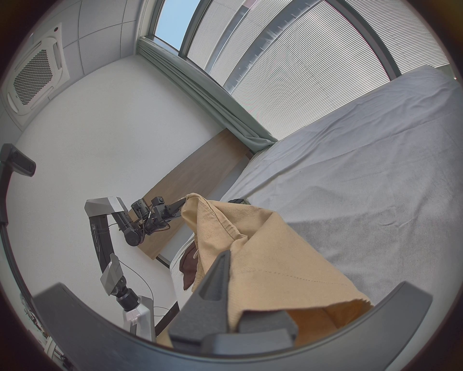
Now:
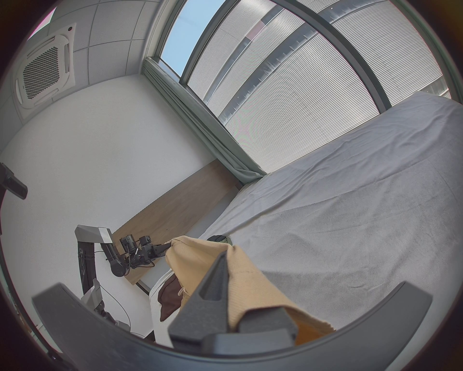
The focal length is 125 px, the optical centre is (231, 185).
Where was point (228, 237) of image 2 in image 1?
[246, 199]
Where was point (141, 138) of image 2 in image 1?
[146, 115]
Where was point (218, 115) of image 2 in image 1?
[223, 85]
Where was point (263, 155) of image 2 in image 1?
[273, 121]
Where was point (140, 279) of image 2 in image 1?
[159, 253]
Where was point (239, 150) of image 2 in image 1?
[248, 117]
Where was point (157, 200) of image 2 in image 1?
[170, 173]
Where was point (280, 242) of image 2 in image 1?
[302, 195]
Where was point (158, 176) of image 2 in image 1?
[168, 150]
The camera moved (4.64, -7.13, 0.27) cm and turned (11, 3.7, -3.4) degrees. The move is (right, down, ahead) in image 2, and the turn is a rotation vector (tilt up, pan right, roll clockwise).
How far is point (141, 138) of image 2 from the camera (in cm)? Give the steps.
In image 1: (146, 115)
Lens distortion: too large to triangulate
Depth ≈ 110.7 cm
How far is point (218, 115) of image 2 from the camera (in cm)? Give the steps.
In image 1: (223, 85)
Lens distortion: too large to triangulate
Depth ≈ 130.9 cm
